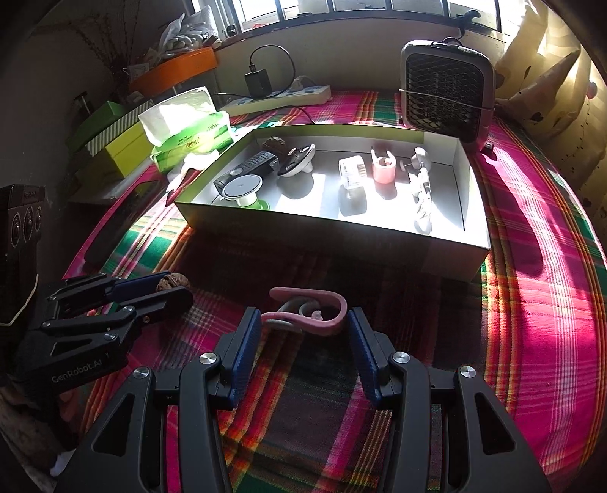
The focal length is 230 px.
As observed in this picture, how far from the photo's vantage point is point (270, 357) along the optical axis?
126 mm

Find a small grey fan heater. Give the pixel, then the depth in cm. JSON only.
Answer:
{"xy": [448, 88], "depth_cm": 16.8}

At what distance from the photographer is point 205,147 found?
311mm

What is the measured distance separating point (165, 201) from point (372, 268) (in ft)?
0.88

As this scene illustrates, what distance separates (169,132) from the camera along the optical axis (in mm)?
302

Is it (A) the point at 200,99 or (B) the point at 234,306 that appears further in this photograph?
(A) the point at 200,99

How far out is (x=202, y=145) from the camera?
308mm

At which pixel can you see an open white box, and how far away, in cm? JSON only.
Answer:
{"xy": [341, 242], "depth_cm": 14.4}

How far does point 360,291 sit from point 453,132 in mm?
223

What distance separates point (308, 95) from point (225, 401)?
1.573ft

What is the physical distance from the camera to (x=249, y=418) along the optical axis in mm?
104

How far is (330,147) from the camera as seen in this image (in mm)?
244

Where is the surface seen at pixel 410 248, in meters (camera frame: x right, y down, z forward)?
(0.062, -0.004, 0.123)

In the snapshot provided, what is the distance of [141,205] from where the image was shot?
0.887 ft

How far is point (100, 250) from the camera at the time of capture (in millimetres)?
225

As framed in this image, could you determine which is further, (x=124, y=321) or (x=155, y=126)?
(x=155, y=126)

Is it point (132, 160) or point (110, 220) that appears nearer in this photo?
point (110, 220)

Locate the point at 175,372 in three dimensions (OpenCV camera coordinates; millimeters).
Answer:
(-47, 45, 70)

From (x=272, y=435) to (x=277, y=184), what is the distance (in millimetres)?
211
